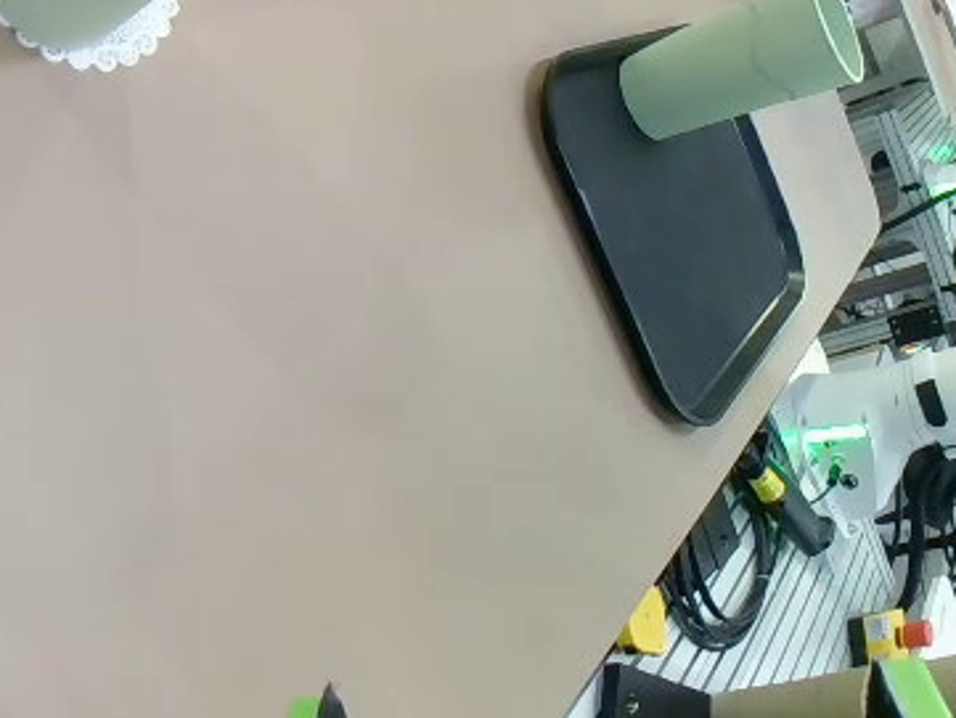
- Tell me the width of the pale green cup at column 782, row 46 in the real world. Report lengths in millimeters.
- About 69 mm
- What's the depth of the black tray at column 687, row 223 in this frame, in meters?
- About 0.707 m
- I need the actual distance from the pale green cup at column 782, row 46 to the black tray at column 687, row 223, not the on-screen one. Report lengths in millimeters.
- About 167 mm
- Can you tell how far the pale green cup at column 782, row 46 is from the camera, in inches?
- About 22.9 in
